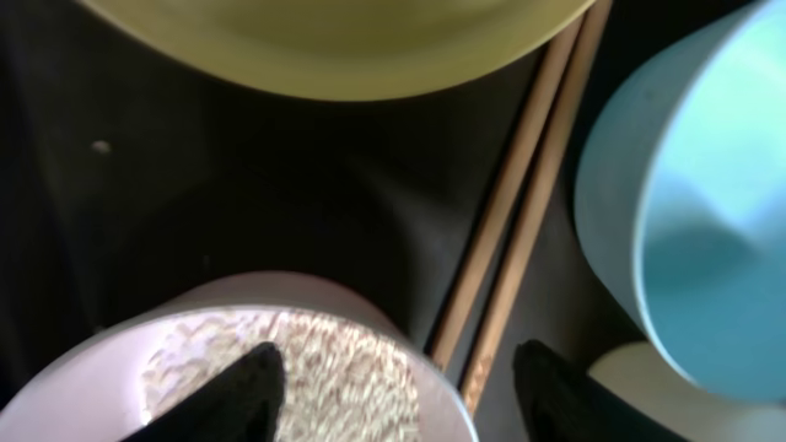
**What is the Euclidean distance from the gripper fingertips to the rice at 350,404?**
about 4.0cm

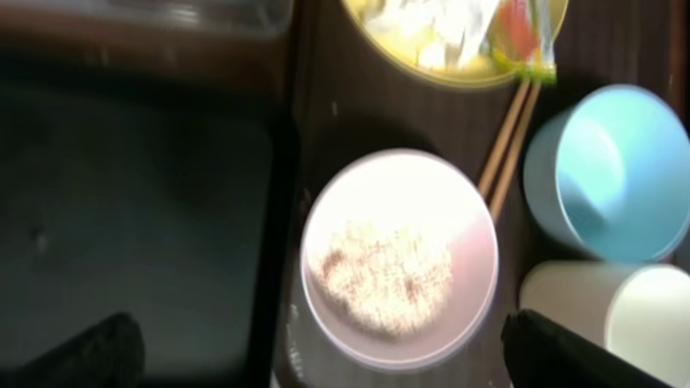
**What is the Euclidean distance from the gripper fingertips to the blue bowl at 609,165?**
about 32.6cm

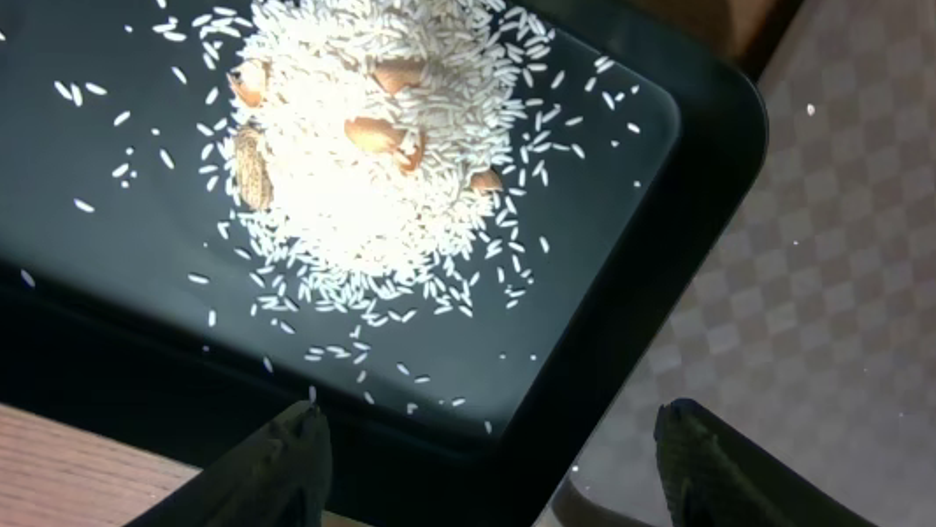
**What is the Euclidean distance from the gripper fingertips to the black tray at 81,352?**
about 17.1cm

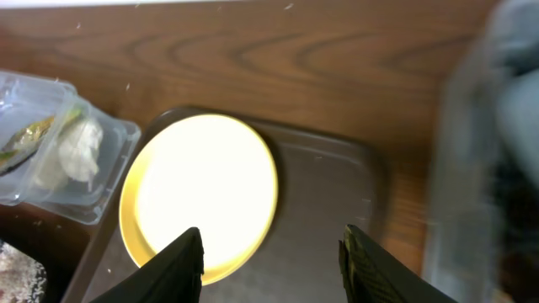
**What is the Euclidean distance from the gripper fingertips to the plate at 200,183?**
about 22.8cm

